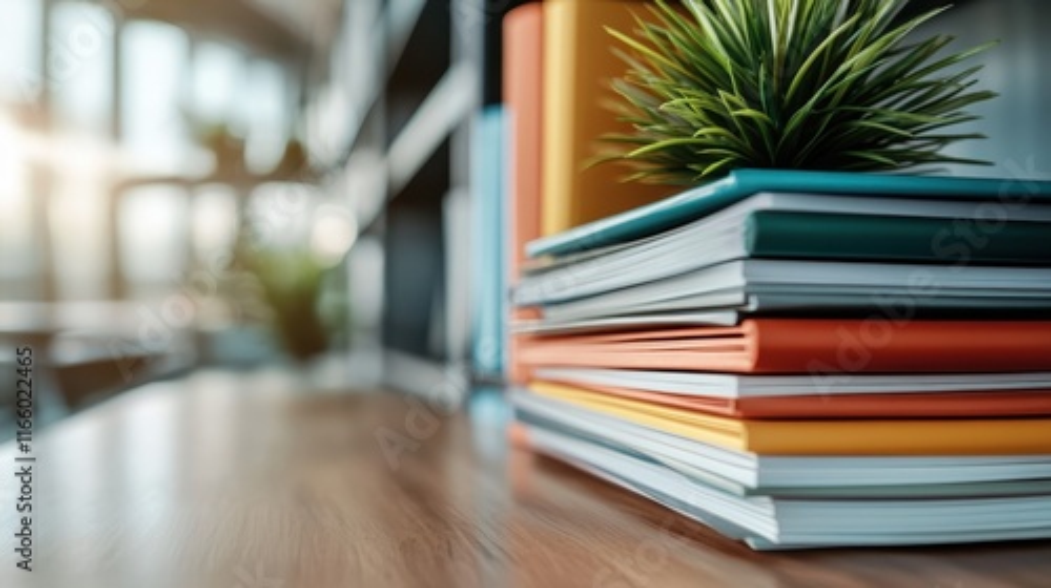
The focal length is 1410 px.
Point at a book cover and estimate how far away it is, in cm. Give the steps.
Position in the image: (488, 244)
Opposite edges: (488, 376), (490, 106)
Apparent size = sqrt((490 - 488)^2 + (376 - 106)^2) = 270 px
Real size: about 23.0 cm
Distance from the camera = focal length * real size / apparent size = 1410 * 23.0 / 270 = 120.1 cm
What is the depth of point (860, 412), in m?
0.678
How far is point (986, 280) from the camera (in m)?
0.684
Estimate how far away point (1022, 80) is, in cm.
80.6
